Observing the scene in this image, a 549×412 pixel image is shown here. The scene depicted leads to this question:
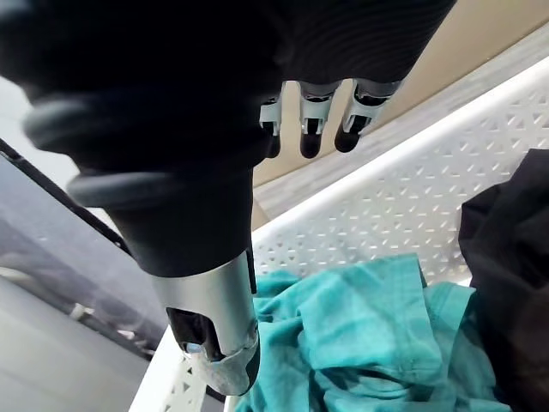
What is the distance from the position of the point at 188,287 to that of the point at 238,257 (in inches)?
0.54

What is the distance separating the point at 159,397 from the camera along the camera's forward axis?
0.14 metres

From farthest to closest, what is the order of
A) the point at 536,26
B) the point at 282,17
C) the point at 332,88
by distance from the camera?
the point at 536,26
the point at 332,88
the point at 282,17

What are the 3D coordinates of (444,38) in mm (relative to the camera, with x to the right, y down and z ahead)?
(123, -123, 178)

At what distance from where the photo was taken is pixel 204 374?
82 millimetres

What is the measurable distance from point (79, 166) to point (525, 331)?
0.559 ft

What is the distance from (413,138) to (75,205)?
297mm

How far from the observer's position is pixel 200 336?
0.07m

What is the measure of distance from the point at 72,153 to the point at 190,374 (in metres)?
0.15

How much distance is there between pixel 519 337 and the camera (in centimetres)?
11.1

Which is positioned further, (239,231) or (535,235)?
(535,235)

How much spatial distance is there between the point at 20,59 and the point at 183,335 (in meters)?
0.07

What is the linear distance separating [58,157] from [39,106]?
0.30 metres

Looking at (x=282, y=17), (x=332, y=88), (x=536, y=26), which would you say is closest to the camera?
(x=282, y=17)

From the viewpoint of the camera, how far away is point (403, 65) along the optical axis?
7.0 cm

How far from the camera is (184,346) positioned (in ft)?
0.25

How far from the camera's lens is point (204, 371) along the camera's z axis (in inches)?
3.16

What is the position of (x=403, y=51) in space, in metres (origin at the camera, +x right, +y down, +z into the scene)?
(0.033, -0.039, 0.062)

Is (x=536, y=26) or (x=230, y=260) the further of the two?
(x=536, y=26)

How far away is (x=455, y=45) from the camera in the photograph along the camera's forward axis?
0.18 meters

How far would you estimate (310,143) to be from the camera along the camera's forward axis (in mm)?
162

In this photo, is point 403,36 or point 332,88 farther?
point 332,88

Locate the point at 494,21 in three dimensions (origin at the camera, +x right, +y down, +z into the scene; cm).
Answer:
(14.9, -12.6, 16.4)
